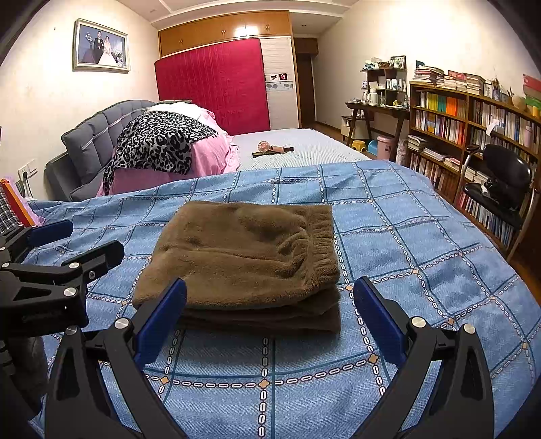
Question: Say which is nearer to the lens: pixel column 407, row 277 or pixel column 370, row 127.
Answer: pixel column 407, row 277

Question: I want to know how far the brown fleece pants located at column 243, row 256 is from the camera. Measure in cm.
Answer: 27.6

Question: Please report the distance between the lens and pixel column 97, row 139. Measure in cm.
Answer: 107.7

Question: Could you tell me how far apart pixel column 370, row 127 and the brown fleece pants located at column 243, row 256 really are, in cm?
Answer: 347.4

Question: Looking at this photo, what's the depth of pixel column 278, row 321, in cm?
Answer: 22.3

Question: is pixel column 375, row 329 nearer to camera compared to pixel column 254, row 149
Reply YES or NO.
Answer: YES

